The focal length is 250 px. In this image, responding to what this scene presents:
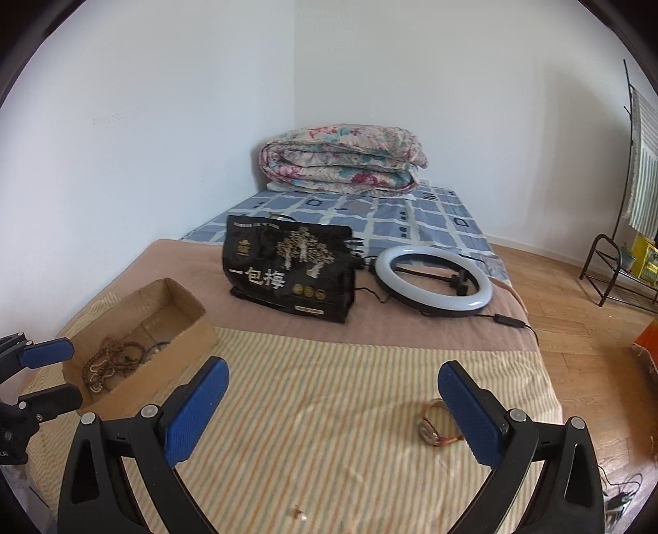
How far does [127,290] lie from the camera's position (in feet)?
1.516

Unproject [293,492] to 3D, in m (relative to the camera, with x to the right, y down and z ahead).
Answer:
(-0.038, 0.211, 0.191)

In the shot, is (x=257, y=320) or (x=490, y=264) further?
(x=490, y=264)

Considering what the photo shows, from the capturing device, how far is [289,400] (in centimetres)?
28.7

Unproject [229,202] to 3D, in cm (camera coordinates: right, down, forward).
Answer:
(-43.4, -35.6, 98.7)

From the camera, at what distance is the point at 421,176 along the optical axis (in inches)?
54.17

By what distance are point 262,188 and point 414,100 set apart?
1014mm

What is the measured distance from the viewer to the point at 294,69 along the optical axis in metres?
1.148

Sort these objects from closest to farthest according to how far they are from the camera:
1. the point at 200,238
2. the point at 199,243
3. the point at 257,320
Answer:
1. the point at 257,320
2. the point at 199,243
3. the point at 200,238

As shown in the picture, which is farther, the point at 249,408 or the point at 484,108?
the point at 484,108

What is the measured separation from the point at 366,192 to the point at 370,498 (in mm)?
1091

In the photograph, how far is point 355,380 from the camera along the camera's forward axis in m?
0.311

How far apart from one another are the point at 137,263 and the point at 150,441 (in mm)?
712

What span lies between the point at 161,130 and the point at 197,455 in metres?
0.840

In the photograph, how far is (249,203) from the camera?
3.365 ft

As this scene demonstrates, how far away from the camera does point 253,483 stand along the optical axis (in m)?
0.196

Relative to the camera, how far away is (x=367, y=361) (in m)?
0.337

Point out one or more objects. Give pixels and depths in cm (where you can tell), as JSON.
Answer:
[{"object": "folded floral quilt", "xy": [344, 160], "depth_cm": 101.0}, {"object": "watch", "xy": [432, 428], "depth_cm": 23.3}, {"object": "box", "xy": [180, 349], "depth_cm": 29.4}, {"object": "ring light", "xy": [434, 279]}]
